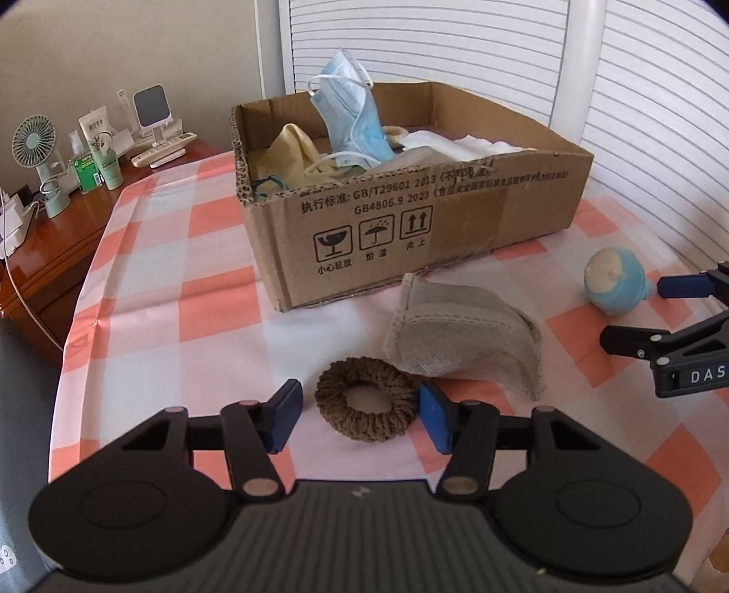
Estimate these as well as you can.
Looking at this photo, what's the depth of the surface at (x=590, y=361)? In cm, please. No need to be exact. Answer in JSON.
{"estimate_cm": 17}
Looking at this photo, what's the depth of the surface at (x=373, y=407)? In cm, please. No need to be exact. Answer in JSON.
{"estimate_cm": 16}
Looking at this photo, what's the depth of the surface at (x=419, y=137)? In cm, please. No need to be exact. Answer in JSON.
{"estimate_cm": 30}
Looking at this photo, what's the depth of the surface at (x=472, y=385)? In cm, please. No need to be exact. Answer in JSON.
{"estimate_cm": 17}
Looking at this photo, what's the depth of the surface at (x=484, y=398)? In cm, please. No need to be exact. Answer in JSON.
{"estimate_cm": 16}
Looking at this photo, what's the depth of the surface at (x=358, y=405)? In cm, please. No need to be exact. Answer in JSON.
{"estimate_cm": 16}
